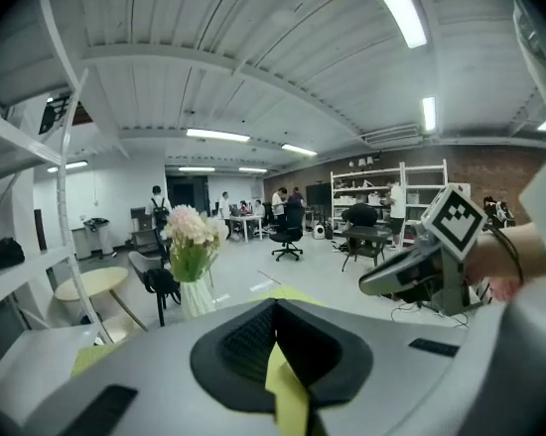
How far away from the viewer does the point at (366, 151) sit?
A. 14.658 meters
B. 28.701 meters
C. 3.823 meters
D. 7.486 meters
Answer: C
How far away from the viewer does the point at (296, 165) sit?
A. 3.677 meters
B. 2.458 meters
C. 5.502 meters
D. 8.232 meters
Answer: C
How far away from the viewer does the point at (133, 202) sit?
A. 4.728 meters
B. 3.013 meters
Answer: B
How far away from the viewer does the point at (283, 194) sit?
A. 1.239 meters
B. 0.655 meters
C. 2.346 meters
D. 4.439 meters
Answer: D
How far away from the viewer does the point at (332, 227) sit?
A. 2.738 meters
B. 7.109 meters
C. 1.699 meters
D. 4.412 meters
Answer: D
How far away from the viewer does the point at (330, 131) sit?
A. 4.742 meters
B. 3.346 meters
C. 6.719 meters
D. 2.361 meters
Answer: B
